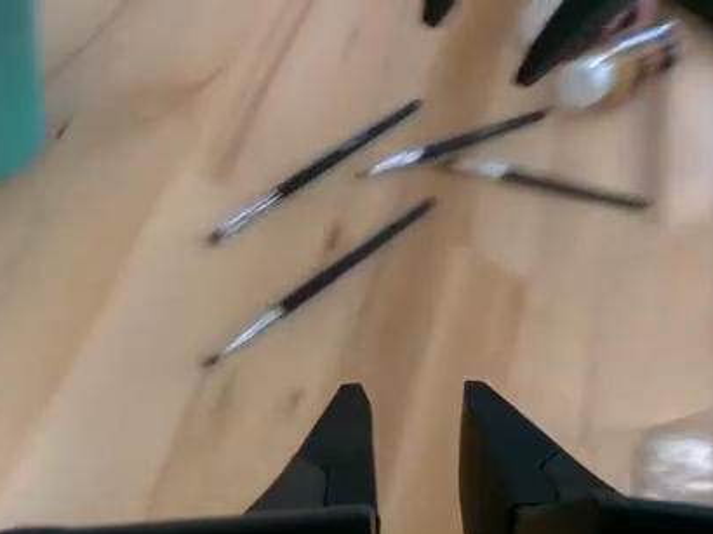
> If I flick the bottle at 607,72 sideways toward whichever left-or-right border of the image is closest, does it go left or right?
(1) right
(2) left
1
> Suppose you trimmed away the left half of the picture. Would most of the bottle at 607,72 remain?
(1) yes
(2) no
1
